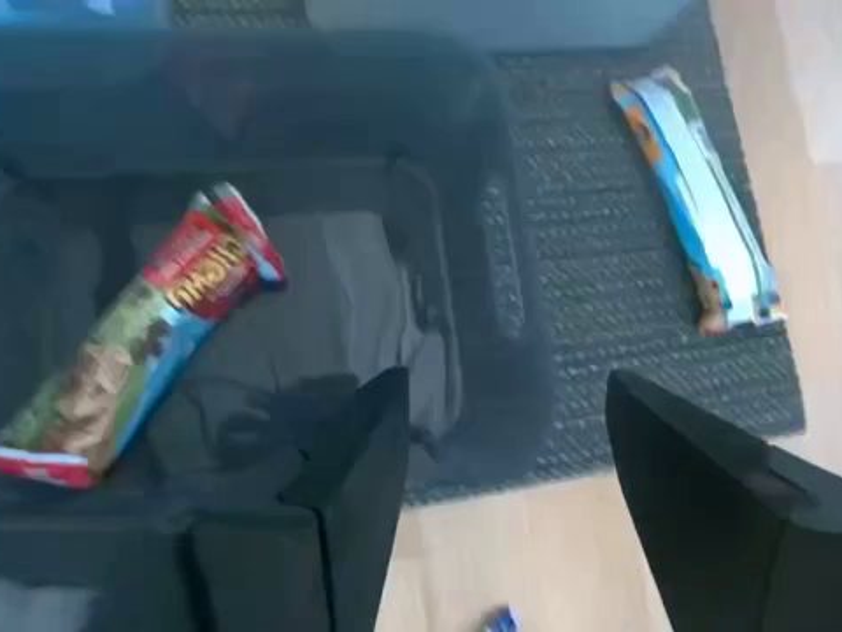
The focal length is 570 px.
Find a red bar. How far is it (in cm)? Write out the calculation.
Location: (128, 359)
Endpoints: (16, 474), (258, 220)
Span in the image = sqrt((258 - 16)^2 + (474 - 220)^2) = 351 px
Actual span: about 11.7 cm
Distance from the camera = focal length * actual span / span in the image = 570 * 11.7 / 351 = 19.0 cm
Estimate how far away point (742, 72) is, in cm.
30.2
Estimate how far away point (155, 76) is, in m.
0.230
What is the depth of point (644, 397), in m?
0.093
